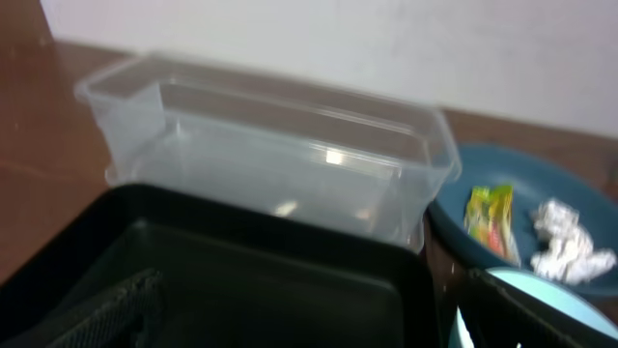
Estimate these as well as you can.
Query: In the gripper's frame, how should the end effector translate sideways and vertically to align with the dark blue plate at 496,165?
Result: right 23.2 centimetres, then down 8.9 centimetres
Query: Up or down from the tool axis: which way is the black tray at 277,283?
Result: down
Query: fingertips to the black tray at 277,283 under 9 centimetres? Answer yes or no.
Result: no
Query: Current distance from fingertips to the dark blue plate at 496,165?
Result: roughly 37.8 centimetres
